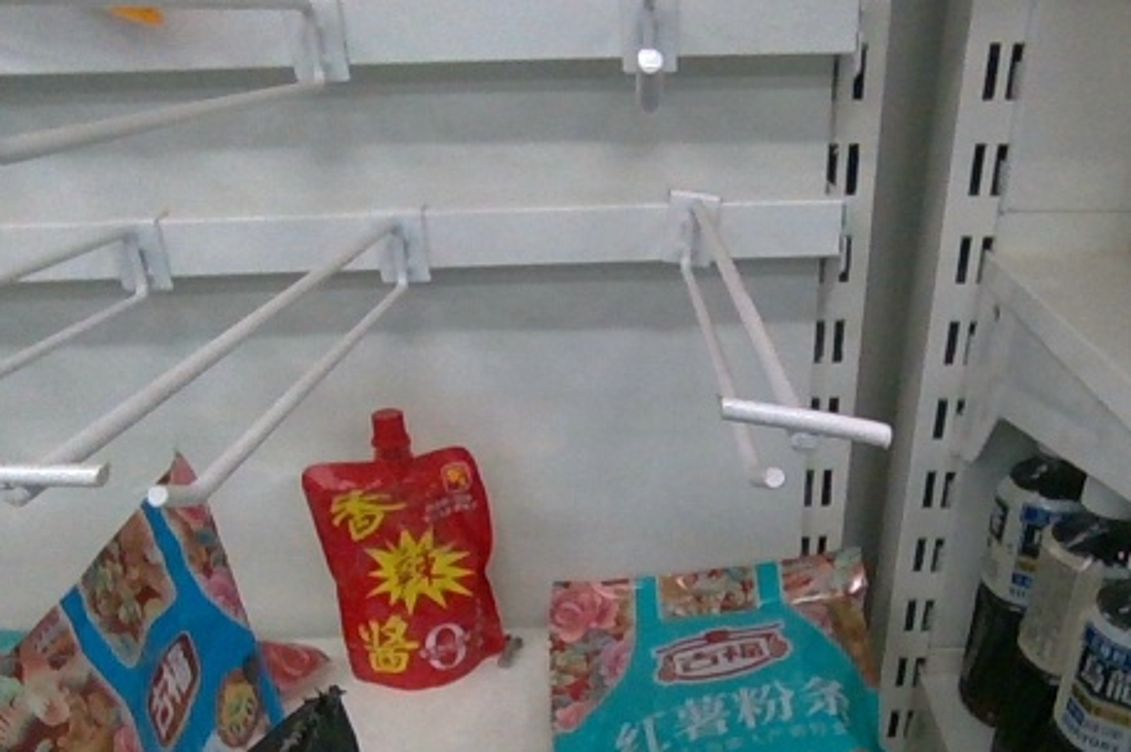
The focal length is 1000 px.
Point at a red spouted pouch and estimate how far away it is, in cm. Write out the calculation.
Pixel: (404, 528)
Edge pixels: (330, 569), (490, 526)
Apparent size = √((490 − 330)² + (569 − 526)²) = 166 px
True size ≈ 9.4 cm
Depth = focal length × true size ÷ apparent size = 1000 × 9.4 ÷ 166 = 56.6 cm
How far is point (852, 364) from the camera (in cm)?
59.6
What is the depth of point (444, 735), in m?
0.57
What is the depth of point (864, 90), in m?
0.51
